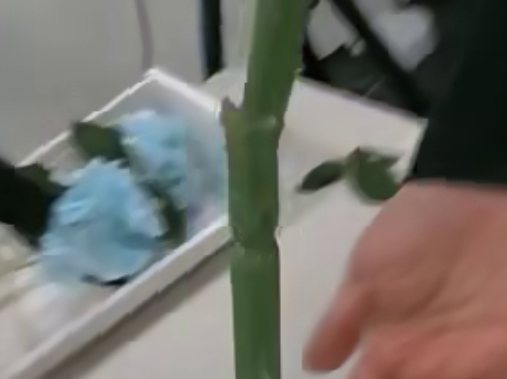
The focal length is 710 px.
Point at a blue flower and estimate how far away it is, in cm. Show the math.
Location: (103, 220)
Endpoints: (102, 162), (102, 282)
Span in the image = 282 - 162 = 120 px
Real span: about 12.5 cm
Distance = focal length * real span / span in the image = 710 * 12.5 / 120 = 74.0 cm
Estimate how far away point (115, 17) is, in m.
2.072
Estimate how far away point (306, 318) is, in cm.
60.9
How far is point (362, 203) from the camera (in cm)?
70.3
